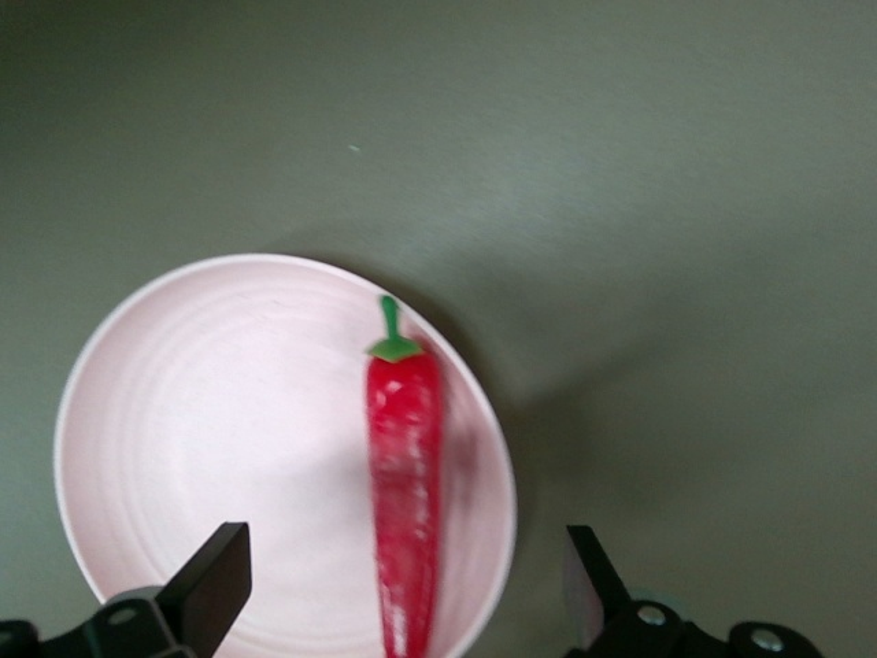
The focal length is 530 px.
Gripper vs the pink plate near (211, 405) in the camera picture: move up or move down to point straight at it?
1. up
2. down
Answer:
1.
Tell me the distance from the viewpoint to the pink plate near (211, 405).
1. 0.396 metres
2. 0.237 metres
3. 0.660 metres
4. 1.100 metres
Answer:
2.
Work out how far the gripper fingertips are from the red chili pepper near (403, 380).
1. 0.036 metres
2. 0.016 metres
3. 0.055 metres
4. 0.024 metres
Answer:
3.
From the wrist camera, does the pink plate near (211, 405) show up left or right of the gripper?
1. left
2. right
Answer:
1.
